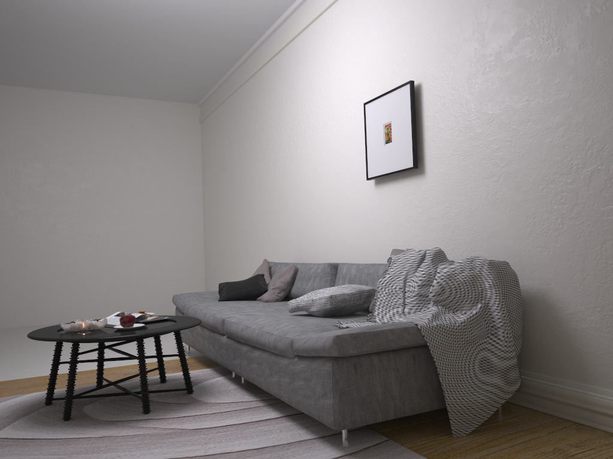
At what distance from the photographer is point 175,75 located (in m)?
6.92

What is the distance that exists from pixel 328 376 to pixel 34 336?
1.66 m

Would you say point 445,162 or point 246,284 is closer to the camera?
point 445,162

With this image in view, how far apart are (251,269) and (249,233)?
429 millimetres

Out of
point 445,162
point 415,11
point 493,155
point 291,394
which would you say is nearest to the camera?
point 291,394

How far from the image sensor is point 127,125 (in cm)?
776

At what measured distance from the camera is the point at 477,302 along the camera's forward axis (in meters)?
2.52

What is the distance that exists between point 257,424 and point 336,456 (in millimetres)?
577

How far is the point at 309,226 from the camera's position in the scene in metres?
4.92

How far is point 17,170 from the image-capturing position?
23.2ft

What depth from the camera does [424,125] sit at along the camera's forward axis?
135 inches

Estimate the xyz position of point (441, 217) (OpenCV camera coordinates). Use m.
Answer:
(0.70, -0.08, 3.28)

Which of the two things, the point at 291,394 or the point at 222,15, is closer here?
the point at 291,394

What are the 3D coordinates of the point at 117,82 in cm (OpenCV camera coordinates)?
(-282, -198, 709)

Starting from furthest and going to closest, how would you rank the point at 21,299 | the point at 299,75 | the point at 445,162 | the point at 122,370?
the point at 21,299 > the point at 299,75 > the point at 122,370 > the point at 445,162

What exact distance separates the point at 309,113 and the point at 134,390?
2809mm

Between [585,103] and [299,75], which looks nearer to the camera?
[585,103]

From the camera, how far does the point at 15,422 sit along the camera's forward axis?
2.72m

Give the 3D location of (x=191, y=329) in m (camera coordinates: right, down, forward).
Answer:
(-1.08, 0.79, 4.19)

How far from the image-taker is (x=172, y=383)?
11.3ft

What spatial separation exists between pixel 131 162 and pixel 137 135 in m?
0.41

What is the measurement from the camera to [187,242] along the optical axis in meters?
8.07

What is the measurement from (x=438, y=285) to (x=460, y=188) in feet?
2.67
